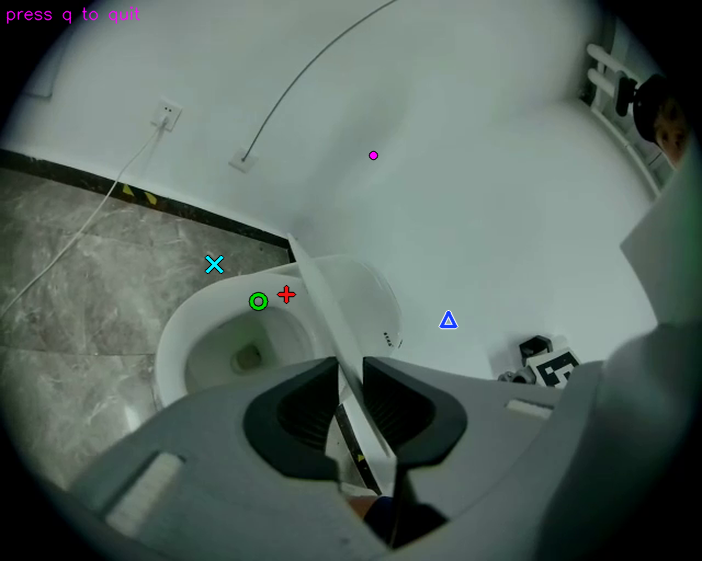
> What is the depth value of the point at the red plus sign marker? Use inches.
15.7
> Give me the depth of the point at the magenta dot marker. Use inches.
28.3
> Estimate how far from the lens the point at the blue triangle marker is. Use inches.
26.2
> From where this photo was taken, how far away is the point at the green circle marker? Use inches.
12.8
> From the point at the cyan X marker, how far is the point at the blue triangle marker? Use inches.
43.8
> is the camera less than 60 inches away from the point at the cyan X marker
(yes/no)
Yes
